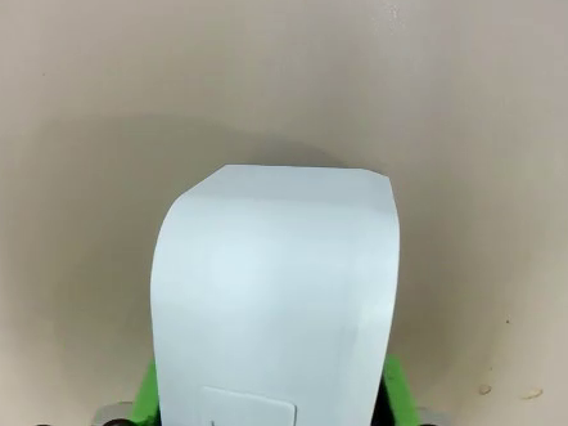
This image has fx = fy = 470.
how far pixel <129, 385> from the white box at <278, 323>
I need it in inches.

5.4

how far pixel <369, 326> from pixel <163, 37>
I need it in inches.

4.3

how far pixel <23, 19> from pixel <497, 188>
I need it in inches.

6.8

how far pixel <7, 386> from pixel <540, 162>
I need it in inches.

10.4

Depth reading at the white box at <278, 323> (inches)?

3.2

